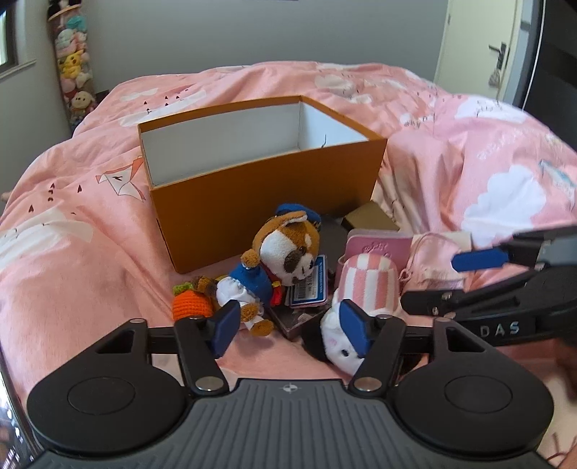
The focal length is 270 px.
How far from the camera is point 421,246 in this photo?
277 millimetres

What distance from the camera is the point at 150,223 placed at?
33.7 cm

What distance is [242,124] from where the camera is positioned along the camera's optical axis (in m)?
0.429

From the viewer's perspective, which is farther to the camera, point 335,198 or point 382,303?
point 335,198

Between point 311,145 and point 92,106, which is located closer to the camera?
point 311,145

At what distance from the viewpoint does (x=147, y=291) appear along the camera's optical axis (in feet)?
0.855

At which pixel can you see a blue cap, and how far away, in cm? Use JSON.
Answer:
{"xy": [310, 213], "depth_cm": 26.3}

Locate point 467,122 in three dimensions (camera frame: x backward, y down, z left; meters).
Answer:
(-0.430, -0.246, -0.371)

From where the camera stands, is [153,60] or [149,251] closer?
[149,251]

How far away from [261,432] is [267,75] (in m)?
0.727

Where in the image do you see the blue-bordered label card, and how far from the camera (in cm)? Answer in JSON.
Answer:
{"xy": [311, 284], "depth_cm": 27.5}

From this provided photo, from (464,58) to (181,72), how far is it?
7.975 feet

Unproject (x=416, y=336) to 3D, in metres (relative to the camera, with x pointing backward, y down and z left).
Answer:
(-0.087, 0.035, -0.047)

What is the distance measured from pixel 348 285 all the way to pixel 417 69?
272.8 centimetres

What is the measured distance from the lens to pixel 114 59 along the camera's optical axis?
135.4 cm

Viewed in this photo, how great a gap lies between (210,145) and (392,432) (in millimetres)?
461

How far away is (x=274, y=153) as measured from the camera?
50.4 cm

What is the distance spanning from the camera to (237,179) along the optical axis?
25.2 cm

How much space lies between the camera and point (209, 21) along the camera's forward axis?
140.4 cm
